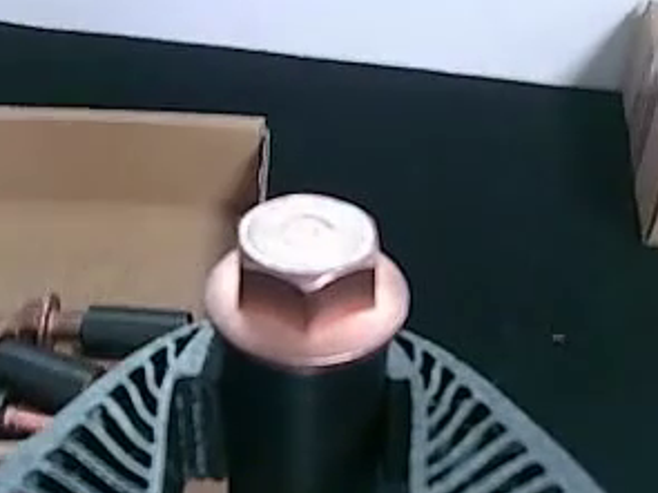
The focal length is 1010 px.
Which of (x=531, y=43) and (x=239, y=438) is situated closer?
(x=239, y=438)

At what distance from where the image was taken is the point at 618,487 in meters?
0.33

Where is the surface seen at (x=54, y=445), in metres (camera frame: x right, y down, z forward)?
(-0.029, 0.021, 0.108)

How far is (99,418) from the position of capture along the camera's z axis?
0.369 ft

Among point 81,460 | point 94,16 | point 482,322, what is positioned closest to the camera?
point 81,460

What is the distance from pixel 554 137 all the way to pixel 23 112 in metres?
0.23

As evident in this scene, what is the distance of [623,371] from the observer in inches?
14.16

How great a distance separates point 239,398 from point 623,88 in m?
0.38

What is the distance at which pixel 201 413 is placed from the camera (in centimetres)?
12.0

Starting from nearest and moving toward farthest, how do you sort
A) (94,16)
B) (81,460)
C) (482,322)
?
1. (81,460)
2. (482,322)
3. (94,16)

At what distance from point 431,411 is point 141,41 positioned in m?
0.39

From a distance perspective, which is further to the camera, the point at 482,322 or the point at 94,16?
the point at 94,16

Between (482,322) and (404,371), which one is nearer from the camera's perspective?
(404,371)

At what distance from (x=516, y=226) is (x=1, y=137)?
0.20 metres

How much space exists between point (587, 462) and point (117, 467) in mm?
255

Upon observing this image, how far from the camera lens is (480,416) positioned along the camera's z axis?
11.4 cm

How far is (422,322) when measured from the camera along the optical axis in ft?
1.22

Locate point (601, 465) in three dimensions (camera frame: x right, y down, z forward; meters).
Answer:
(0.088, 0.070, 0.333)

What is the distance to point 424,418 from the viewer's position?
115 millimetres

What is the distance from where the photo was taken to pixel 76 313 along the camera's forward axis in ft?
1.16

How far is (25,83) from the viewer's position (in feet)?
1.49

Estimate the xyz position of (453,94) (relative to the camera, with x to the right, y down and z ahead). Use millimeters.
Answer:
(58, -70, 464)
